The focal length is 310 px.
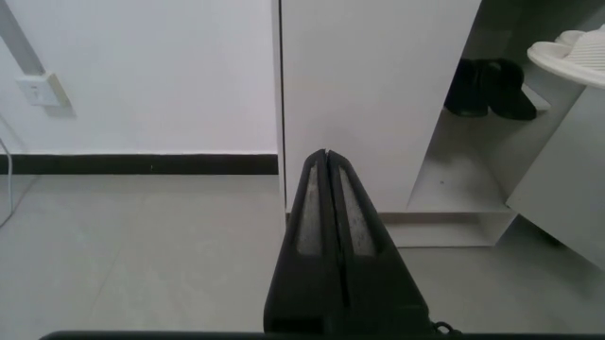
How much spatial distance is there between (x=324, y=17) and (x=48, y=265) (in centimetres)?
81.6

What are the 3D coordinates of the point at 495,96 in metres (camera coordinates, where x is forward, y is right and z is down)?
(0.574, 0.369, -0.146)

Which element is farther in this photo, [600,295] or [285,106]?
[600,295]

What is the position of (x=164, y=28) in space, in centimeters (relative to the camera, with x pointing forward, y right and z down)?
(66.7, -29.5, -31.7)

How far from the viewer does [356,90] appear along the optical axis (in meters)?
0.460

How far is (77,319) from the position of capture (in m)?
0.628

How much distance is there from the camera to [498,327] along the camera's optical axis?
0.615 metres

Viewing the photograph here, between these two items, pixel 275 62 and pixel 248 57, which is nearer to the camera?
pixel 275 62

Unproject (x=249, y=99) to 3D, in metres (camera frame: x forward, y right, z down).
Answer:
(0.778, -0.130, -0.188)

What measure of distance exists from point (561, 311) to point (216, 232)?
803mm

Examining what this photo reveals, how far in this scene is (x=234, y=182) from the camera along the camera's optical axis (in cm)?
91.2

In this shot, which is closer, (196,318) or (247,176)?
(196,318)

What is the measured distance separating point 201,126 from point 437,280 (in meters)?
0.703

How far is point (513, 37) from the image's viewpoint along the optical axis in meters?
0.672

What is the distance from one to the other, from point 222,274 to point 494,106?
0.658 meters

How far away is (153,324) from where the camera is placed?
0.617 meters

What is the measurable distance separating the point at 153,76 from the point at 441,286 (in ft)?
2.746

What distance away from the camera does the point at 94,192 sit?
0.880m

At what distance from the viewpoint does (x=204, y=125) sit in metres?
0.825

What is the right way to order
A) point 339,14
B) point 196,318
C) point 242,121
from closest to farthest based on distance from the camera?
point 339,14
point 196,318
point 242,121

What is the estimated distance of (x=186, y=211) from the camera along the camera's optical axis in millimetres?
832

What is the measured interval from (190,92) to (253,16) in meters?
0.246

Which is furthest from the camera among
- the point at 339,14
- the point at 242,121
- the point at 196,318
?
the point at 242,121
